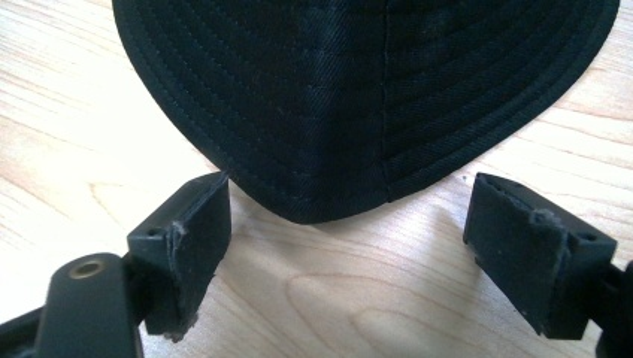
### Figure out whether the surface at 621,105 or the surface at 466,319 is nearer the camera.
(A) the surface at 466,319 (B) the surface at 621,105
(A)

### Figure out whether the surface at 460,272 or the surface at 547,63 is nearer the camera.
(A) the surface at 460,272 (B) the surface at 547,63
(A)

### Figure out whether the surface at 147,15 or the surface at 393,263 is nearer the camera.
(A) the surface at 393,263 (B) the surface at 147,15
(A)

